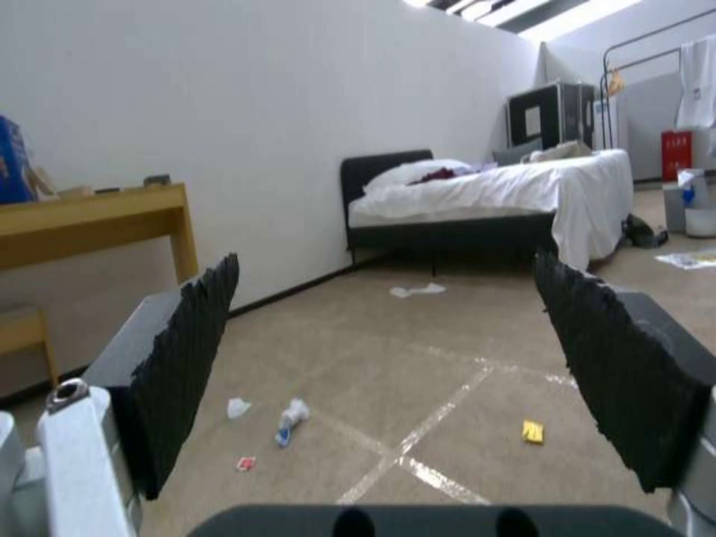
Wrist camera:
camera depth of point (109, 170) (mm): 2244
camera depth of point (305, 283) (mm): 3176
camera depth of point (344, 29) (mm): 3494
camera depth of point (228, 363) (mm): 1947
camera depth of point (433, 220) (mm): 2753
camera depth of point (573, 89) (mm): 5307
